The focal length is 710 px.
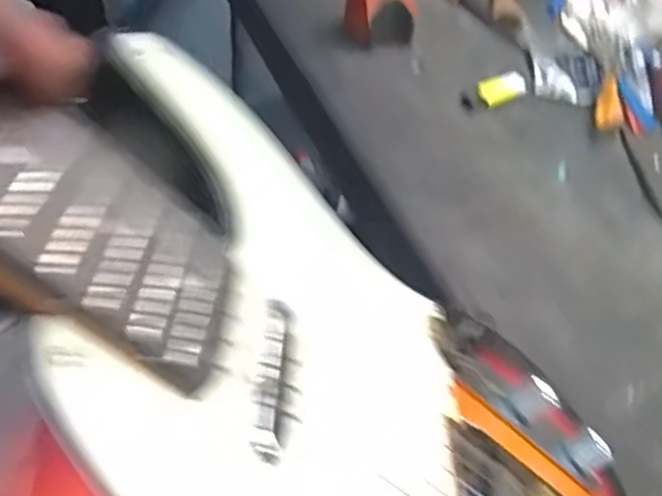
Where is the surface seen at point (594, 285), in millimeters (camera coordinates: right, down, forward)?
(226, 32, 592)

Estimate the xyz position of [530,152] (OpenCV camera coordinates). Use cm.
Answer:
(20.0, -9.6, 69.7)

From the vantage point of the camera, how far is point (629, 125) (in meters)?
0.72

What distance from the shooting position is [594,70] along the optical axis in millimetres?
781

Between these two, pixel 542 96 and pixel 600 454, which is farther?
pixel 542 96

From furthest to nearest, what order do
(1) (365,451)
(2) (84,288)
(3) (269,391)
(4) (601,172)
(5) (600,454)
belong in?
(4) (601,172) > (5) (600,454) > (1) (365,451) > (3) (269,391) > (2) (84,288)

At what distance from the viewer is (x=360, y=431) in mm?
225

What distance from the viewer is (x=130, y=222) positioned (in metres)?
0.19

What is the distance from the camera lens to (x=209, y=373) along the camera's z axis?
185 millimetres

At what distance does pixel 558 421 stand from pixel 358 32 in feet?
1.69

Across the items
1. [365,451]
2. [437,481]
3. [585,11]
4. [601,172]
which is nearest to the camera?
[365,451]

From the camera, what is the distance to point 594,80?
76.6 centimetres

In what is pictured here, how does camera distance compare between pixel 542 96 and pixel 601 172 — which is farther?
pixel 542 96

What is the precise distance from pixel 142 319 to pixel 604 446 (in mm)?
285

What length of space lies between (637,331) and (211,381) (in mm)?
466

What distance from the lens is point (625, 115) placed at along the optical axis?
72.6cm

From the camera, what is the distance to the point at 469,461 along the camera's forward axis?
0.28m

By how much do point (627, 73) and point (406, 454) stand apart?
0.67 meters

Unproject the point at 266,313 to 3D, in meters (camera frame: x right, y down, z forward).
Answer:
(-0.019, 0.020, 0.219)

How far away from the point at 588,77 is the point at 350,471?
0.68m

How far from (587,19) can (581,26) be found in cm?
2.9

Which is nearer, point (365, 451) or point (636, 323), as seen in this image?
point (365, 451)

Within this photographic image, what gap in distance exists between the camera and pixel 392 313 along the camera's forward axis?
0.31 metres
